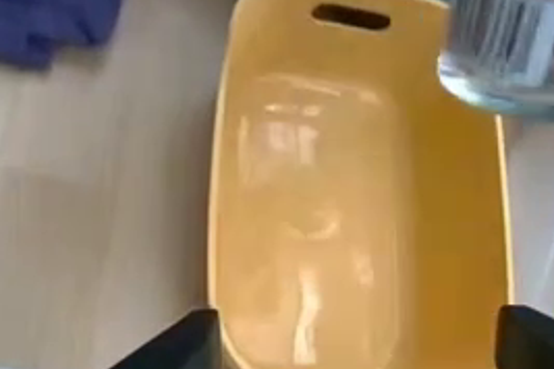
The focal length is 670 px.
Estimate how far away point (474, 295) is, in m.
0.246
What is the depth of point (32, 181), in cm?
25.7
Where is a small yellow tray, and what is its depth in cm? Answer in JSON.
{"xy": [351, 251], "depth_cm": 28.4}
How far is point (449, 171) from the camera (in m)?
0.276
